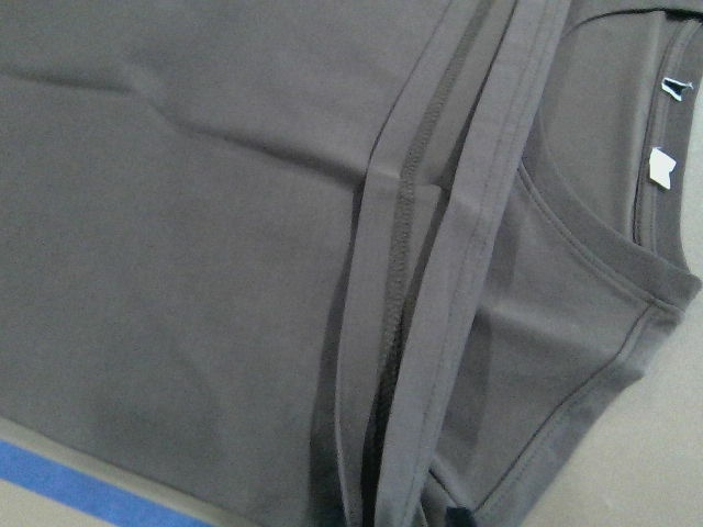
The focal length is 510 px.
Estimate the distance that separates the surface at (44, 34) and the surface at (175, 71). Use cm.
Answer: 5.6 cm
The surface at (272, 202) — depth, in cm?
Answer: 20.6 cm
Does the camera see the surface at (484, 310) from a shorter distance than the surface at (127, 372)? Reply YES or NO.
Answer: NO
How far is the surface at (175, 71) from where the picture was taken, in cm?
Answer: 21.8 cm
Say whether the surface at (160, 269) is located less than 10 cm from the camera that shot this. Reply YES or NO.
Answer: NO
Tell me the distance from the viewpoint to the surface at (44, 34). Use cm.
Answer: 21.3 cm
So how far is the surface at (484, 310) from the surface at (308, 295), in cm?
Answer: 7.2 cm
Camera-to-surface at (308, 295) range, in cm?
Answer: 19.6 cm
